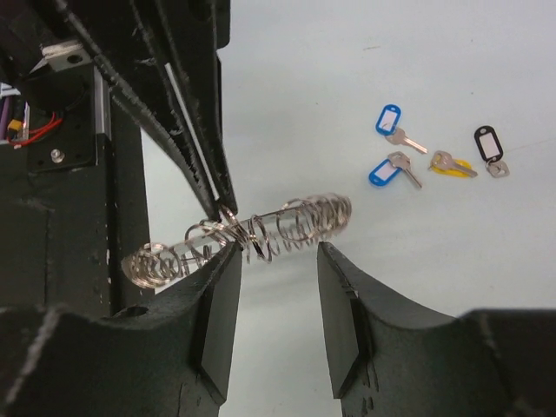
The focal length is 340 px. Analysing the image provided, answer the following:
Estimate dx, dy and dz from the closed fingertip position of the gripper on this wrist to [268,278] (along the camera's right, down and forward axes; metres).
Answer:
(-0.012, 0.052, 0.194)

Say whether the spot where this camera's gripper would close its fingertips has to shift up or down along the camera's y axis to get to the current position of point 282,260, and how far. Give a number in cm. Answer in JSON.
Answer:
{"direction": "down", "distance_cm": 3.4}

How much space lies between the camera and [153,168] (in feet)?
1.260

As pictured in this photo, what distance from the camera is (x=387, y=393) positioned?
0.200 ft

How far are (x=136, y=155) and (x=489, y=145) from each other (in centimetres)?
41.7

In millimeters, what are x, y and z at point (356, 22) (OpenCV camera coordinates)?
(105, -266, 475)

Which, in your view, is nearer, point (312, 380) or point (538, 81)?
point (312, 380)

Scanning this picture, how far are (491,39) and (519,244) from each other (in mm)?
299

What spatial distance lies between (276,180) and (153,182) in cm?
13.8

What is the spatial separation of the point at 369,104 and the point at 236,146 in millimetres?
175

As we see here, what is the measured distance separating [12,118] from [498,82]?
0.610m

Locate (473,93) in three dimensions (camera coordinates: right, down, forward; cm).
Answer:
(24.9, -15.3, 43.8)

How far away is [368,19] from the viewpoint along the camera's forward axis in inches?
18.83

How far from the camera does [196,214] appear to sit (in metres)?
0.366

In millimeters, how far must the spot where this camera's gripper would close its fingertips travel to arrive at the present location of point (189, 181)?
48

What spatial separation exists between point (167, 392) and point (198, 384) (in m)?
0.014

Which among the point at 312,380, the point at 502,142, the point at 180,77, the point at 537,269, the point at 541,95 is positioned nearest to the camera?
the point at 180,77

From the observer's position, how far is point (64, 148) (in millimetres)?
379

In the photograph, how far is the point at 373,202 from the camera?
0.377 meters

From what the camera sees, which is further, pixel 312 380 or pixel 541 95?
pixel 541 95

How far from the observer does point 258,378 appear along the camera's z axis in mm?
311

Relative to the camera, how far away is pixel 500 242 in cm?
36.6

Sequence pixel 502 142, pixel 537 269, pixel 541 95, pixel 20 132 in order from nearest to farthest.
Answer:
pixel 537 269 → pixel 20 132 → pixel 502 142 → pixel 541 95

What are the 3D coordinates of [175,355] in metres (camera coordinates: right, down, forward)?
(-0.019, 0.026, 0.060)

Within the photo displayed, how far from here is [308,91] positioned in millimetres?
429

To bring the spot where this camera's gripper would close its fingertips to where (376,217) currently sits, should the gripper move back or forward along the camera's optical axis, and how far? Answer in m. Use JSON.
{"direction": "forward", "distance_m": 0.222}

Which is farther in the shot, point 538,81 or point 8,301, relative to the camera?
point 538,81
